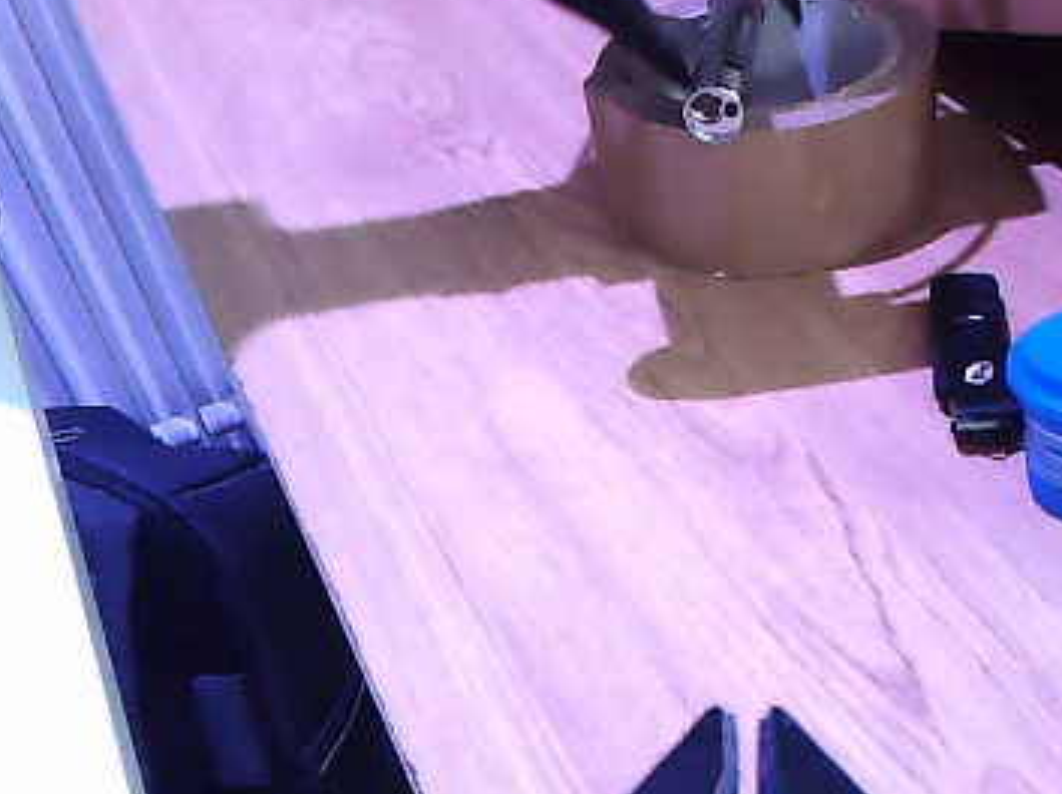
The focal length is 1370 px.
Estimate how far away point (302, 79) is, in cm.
56.4
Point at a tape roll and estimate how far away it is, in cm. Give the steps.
Location: (819, 184)
Endpoints: (601, 164), (930, 106)
Apparent size = sqrt((930 - 601)^2 + (164 - 106)^2) = 334 px
Real size ≈ 10.2 cm
Depth = focal length * real size / apparent size = 1370 * 10.2 / 334 = 41.8 cm
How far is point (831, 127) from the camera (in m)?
0.384
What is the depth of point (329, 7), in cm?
62.0
